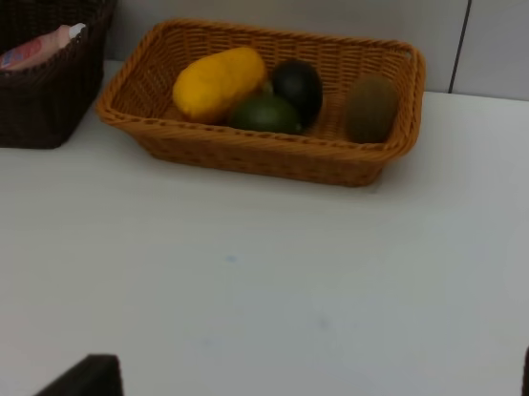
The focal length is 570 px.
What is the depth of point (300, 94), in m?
0.566
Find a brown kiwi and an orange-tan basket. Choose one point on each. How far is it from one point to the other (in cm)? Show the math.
Brown kiwi: pixel (372, 100), depth ≈ 55.9 cm
Orange-tan basket: pixel (137, 105), depth ≈ 58.1 cm
Difference in the image plane ≈ 23.4 cm
Depth difference = 58.1 − 55.9 = 2.2 cm
Total distance = √(difference in the image plane² + depth difference²) = √(23.4² + 2.2²) = 23.5 cm
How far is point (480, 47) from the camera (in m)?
0.633
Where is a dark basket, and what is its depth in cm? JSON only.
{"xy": [45, 99], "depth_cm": 54.0}
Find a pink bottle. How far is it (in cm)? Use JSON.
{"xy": [32, 52], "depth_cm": 61.0}
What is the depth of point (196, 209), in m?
0.532
